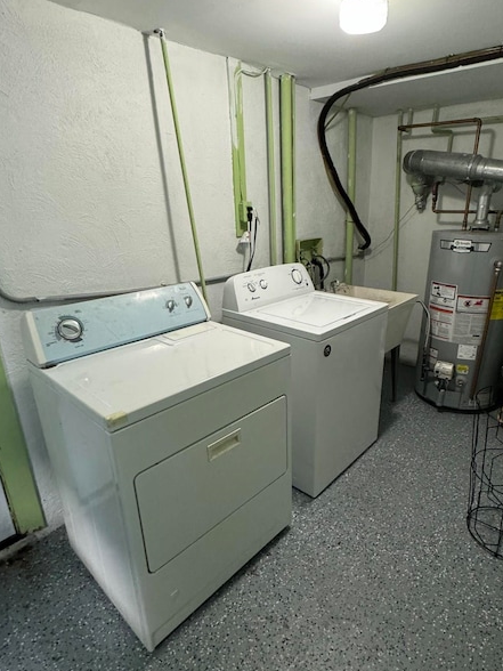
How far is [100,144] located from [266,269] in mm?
1012

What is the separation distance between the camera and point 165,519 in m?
1.22

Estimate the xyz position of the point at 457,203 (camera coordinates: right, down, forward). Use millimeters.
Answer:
(1651, -1046, 2795)

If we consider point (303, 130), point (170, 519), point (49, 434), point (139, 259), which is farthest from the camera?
point (303, 130)

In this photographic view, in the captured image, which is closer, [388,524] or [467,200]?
[388,524]

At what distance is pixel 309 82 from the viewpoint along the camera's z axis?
241 centimetres

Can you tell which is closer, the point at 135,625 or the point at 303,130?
the point at 135,625

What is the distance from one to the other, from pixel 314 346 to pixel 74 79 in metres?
1.48

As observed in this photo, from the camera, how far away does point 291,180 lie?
242 centimetres

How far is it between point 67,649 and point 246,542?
676mm

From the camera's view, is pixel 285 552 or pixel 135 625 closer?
pixel 135 625

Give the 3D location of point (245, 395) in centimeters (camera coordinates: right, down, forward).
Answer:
(-1, 22, 135)

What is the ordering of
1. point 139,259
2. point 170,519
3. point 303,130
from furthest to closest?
point 303,130 > point 139,259 > point 170,519

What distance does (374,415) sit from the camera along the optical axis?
219cm

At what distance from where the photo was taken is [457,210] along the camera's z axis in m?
2.79

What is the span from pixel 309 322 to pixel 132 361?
83cm

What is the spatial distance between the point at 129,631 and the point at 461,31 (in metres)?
2.84

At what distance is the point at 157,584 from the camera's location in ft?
4.10

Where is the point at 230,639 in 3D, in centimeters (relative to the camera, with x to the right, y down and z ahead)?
(-6, 106, 132)

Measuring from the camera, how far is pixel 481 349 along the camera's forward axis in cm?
239

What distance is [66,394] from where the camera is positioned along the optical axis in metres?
1.23

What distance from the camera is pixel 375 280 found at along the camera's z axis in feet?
11.2

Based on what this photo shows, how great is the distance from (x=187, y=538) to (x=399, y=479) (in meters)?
1.24
